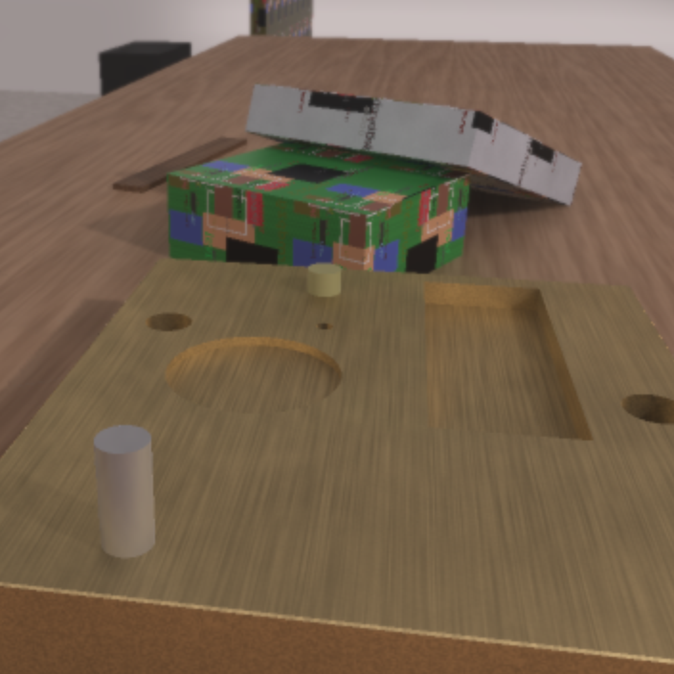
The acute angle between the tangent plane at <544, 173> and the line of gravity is 0 deg.
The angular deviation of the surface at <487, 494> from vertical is 90 deg.
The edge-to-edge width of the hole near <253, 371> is 2 inches.
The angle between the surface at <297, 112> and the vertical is 19 deg.
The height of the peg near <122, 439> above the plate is 1 inch.
